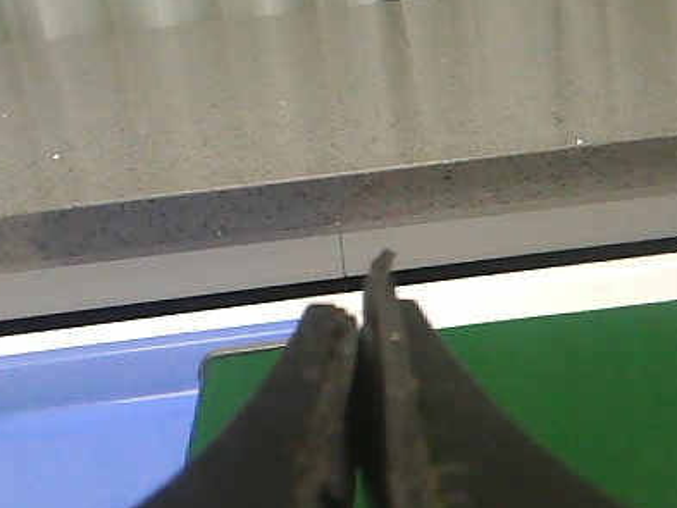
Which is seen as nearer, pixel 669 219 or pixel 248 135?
pixel 669 219

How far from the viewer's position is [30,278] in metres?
0.61

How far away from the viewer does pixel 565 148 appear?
1.920 feet

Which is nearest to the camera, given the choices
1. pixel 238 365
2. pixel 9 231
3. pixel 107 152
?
pixel 238 365

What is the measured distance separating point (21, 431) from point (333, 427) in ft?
1.59

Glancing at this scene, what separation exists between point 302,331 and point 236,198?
493mm

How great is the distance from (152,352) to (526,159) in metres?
0.28

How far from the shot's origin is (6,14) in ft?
3.69

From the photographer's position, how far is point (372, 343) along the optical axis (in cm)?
10.0

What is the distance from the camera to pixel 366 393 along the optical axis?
0.10 meters

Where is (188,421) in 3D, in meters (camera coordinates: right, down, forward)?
(-0.086, 0.095, 0.508)

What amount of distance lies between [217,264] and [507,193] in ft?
0.70

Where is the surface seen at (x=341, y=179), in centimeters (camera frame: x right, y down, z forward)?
(0.2, -5.1, 58.7)

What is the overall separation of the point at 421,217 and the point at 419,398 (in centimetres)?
52.4

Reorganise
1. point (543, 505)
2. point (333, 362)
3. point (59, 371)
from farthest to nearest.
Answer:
point (59, 371) → point (333, 362) → point (543, 505)

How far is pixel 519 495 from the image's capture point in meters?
0.07

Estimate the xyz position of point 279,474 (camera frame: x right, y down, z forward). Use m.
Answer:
(-0.005, 0.018, 0.072)

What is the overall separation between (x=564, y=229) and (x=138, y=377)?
1.025ft

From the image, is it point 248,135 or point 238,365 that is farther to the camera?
point 248,135

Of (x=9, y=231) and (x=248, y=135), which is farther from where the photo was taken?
(x=248, y=135)

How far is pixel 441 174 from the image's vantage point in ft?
1.93

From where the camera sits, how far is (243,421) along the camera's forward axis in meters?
0.08

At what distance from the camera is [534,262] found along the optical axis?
63.3 cm
